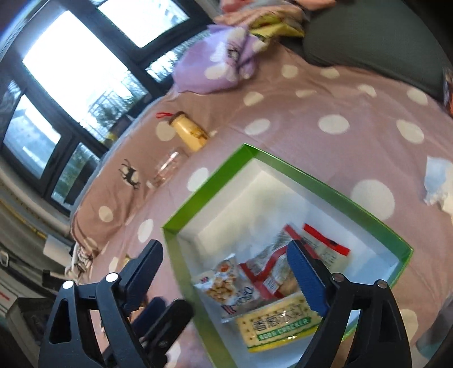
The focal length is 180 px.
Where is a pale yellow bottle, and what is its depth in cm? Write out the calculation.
Location: (190, 133)
Edge pixels: (179, 137), (196, 123)
Span in pixels = sqrt((196 - 179)^2 + (137 - 123)^2) = 22 px
Physical span: about 6.7 cm
Depth = focal length * physical span / span in pixels = 180 * 6.7 / 22 = 54.8 cm
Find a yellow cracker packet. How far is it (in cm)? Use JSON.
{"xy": [279, 325], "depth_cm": 14.0}
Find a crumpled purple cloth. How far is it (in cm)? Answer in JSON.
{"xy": [215, 68], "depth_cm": 42.0}
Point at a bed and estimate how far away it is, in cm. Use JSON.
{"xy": [326, 93], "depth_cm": 35.4}
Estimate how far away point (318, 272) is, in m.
0.072
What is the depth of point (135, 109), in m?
1.060
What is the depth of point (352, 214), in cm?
13.9
